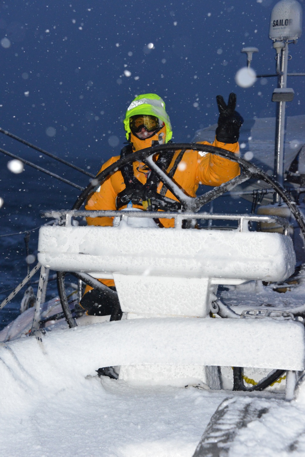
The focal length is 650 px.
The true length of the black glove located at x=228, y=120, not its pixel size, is 0.24 m.
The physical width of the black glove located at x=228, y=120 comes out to 0.12 m.
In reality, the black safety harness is 0.43 m wide.
